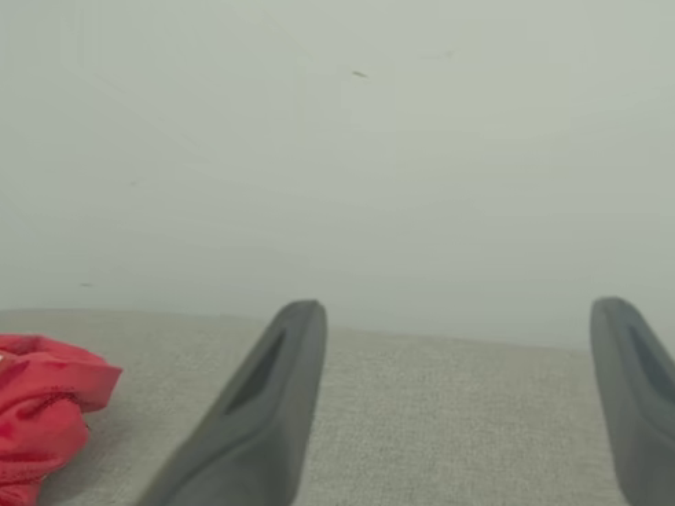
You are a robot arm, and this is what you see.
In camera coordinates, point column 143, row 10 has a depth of 62.4 cm.
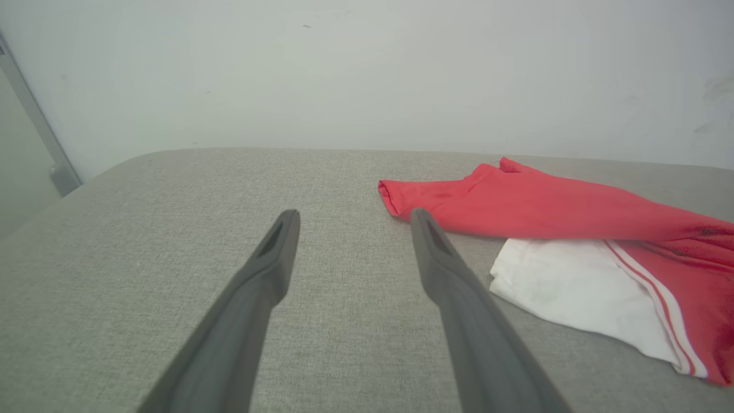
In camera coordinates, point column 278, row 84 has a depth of 55.2 cm.
